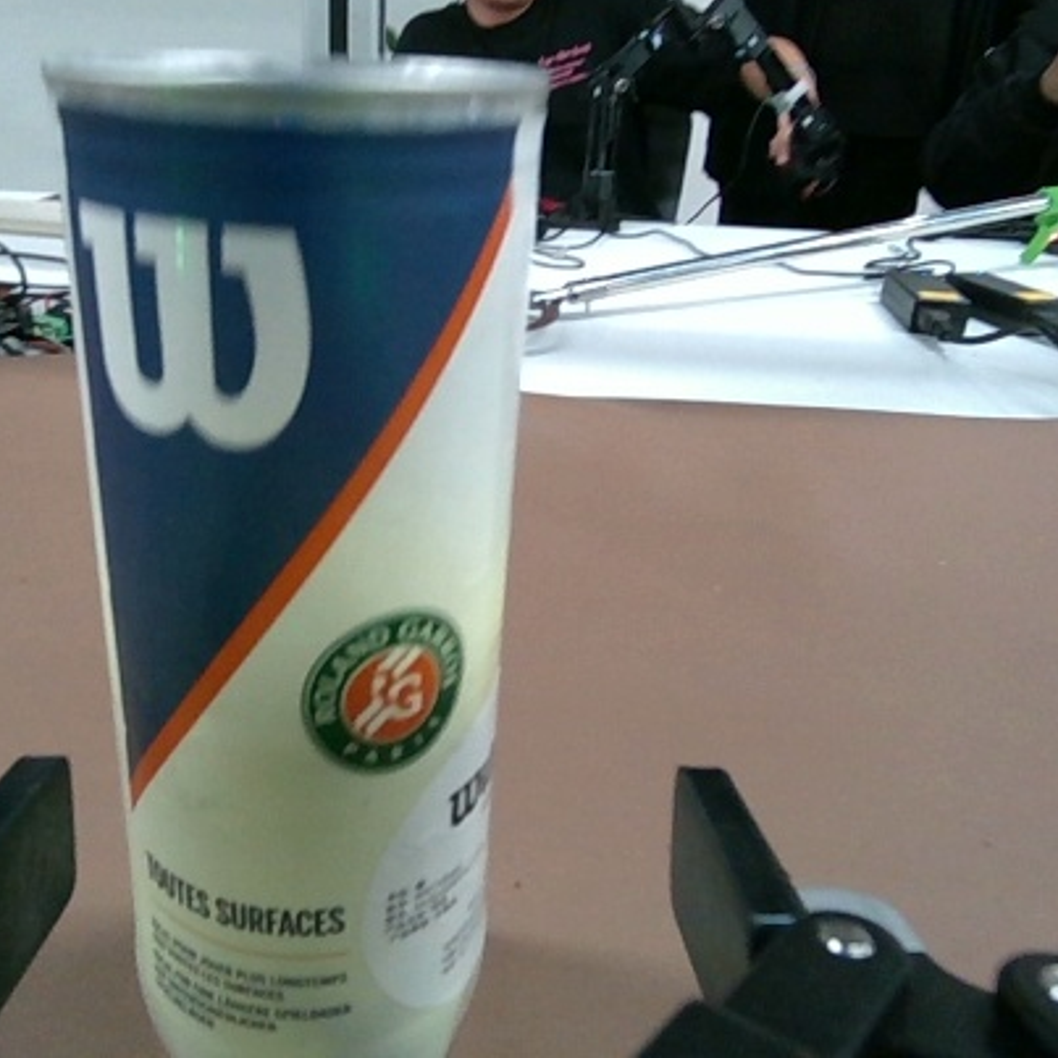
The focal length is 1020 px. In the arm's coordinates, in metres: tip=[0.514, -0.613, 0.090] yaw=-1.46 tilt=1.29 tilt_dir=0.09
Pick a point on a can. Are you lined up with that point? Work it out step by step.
Can: at (300, 237)
Going straight down, the gripper lands at: (374, 824)
Error right in the picture ≈ -0.011 m
Error up in the picture ≈ -0.002 m
Picture right, in the arm's axes = (cos(yaw), sin(yaw)) = (cos(-1.46), sin(-1.46)) = (0.111, -0.994)
Picture up, in the arm's axes = (-sin(yaw), cos(yaw)) = (0.994, 0.111)
Move = error right * picture right + error up * picture up = -0.011 * (0.111, -0.994) + (-0.002) * (0.994, 0.111) = (-0.003, 0.011) m
Goal = tip + move = (0.514, -0.613) + (-0.003, 0.011) = (0.511, -0.602) m
Length of the move = sqrt((-0.003)^2 + 0.011^2) = 0.011 m
Lined up (within 0.02 m)? 0.011 < 0.02, so yes
